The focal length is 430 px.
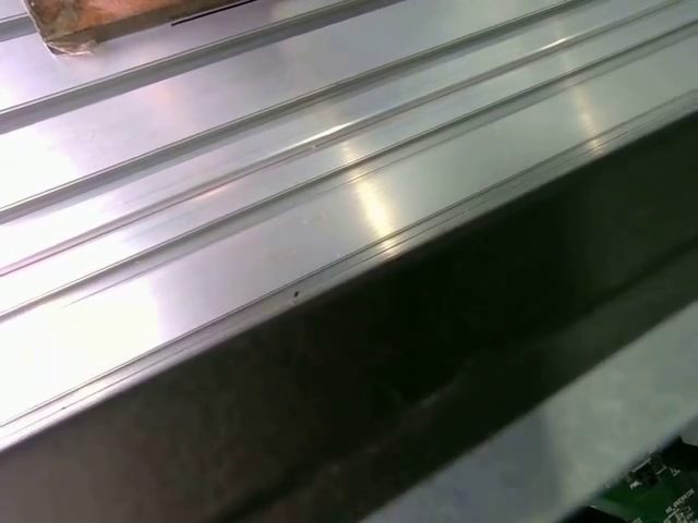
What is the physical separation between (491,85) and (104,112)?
7.59 inches

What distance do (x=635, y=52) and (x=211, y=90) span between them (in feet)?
0.787

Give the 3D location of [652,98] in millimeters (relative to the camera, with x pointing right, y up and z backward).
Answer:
(173, 96, -242)

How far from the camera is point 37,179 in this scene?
7.20 inches

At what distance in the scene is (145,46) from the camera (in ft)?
0.653

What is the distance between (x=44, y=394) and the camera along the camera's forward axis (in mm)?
170

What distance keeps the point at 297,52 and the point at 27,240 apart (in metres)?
0.150

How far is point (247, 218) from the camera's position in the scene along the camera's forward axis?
0.197 metres

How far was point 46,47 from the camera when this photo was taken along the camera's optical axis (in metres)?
0.190

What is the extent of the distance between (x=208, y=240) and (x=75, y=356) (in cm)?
7.1

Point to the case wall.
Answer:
[436, 349]

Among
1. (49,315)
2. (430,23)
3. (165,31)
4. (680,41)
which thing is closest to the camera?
(49,315)

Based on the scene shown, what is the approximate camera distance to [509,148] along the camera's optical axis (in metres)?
0.224

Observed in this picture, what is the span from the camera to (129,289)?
0.183 m

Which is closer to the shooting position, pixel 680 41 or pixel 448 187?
pixel 448 187

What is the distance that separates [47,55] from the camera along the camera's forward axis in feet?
0.624

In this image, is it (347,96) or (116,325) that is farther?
(347,96)

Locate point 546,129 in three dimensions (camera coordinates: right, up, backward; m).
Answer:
(0.107, 0.074, -0.230)
